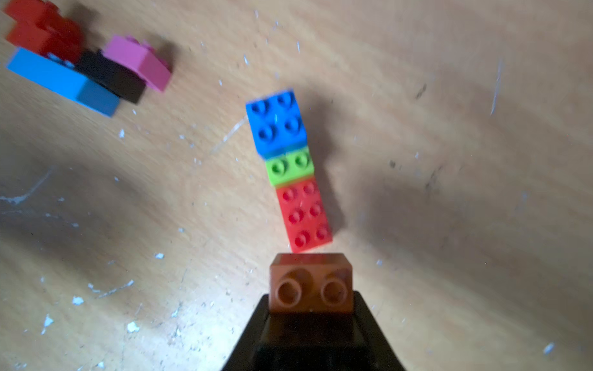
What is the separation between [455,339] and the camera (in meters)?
0.165

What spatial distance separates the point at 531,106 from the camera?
0.188m

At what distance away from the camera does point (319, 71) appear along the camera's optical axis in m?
0.201

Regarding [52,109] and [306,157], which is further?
[52,109]

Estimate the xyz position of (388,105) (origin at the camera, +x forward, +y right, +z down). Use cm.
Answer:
(19.4, 8.4, -6.8)

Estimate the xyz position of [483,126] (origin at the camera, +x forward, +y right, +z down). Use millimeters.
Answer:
(188, 167, -49)

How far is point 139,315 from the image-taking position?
0.582 ft

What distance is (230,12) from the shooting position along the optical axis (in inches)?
8.39

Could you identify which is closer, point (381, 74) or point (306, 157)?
point (306, 157)

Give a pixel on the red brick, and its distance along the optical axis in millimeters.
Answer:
(303, 216), 159 millimeters

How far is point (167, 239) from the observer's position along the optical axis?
7.28 inches

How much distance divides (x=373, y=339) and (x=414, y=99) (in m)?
0.192

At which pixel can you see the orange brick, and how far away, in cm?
(311,284), 8.0 cm

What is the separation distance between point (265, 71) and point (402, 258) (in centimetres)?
19.6

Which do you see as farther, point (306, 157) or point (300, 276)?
point (306, 157)

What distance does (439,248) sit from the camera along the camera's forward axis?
17.5cm

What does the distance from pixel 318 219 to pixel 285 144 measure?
0.058m

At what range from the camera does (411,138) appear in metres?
0.189

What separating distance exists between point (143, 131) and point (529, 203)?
0.342 m
